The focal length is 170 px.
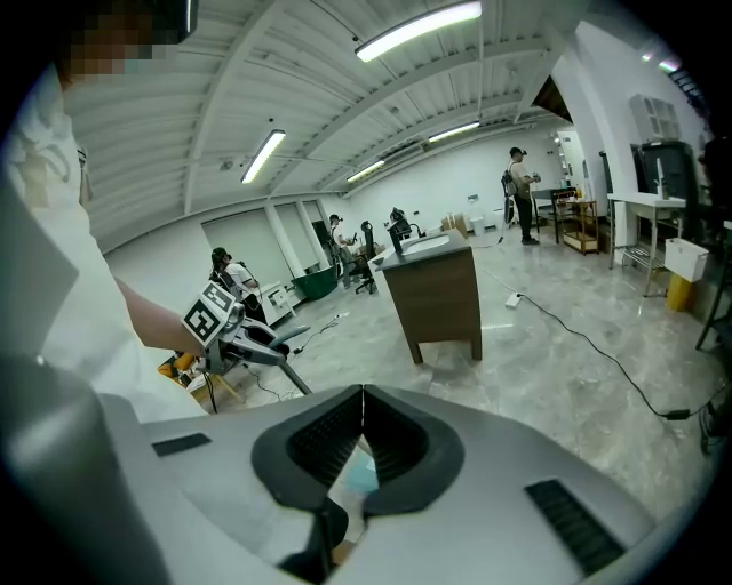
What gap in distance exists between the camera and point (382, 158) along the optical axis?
361.5cm

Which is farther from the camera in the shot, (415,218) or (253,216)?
(415,218)

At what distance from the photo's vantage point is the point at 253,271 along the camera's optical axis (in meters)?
3.30

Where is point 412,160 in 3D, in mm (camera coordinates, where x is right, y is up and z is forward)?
(1174, 3479, 3552)

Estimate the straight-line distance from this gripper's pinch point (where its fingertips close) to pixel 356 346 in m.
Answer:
1.61

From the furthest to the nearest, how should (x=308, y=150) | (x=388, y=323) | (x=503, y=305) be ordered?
(x=308, y=150) > (x=388, y=323) > (x=503, y=305)

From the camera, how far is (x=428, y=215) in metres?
4.27

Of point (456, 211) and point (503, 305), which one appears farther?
point (456, 211)

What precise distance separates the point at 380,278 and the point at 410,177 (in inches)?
139.75

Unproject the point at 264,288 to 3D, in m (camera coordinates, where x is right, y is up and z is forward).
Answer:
(-1.868, 0.207, 2.949)

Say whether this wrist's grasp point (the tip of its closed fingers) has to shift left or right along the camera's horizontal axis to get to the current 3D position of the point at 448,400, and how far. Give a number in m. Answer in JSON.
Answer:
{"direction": "right", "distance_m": 0.471}

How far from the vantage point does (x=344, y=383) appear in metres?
1.26

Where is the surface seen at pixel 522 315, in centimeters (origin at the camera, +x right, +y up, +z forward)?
(123.9, -12.9, 108.7)

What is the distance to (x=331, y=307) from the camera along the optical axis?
297.4cm

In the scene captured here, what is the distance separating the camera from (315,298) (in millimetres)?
3810

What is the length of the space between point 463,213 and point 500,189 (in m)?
1.12

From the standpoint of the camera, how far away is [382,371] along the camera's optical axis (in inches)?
48.51

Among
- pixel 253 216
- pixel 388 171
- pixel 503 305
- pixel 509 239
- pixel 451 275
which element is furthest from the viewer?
pixel 388 171

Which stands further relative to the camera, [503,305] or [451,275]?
[503,305]

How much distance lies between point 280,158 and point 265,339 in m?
3.33

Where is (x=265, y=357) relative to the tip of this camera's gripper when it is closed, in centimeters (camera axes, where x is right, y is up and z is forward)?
(-16.8, -4.8, 16.5)

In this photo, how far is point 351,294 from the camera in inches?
127.03

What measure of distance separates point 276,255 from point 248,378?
2875mm

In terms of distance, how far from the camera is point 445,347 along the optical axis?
3.911 feet

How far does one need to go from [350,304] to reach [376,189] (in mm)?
3727

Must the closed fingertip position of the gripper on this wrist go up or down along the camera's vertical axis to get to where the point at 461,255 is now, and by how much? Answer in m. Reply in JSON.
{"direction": "up", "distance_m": 0.257}

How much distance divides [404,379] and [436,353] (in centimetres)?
30.8
